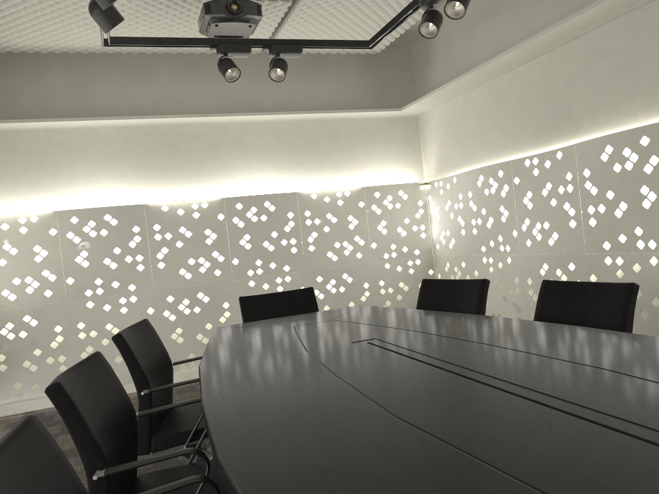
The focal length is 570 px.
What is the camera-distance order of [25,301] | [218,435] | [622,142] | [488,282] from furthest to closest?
[25,301]
[622,142]
[488,282]
[218,435]

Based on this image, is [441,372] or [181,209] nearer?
[441,372]

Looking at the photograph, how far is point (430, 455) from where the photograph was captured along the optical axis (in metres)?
0.91

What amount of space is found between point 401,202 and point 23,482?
4288 mm

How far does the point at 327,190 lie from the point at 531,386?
3653mm

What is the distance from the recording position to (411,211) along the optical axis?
499 centimetres

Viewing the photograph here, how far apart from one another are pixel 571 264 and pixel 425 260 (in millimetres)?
1601

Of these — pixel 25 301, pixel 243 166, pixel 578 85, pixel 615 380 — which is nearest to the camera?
pixel 615 380

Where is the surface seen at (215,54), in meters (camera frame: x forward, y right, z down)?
(4.59, -0.92, -1.55)

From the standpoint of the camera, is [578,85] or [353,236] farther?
[353,236]

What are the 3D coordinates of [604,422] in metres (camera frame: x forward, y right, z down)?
(0.98, 0.47, 0.30)

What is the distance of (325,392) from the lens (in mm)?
1344

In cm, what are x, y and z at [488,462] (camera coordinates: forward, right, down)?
(86, 24, 33)

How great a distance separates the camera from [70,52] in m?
3.97

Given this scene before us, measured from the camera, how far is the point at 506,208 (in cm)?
403

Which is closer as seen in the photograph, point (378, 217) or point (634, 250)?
point (634, 250)

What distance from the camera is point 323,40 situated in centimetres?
314

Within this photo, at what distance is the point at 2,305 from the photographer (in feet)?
12.8

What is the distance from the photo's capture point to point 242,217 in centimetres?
449

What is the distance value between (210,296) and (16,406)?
5.09 ft

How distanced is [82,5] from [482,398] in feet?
10.6

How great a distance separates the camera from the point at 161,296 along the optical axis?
428cm

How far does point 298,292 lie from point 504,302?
1790 millimetres
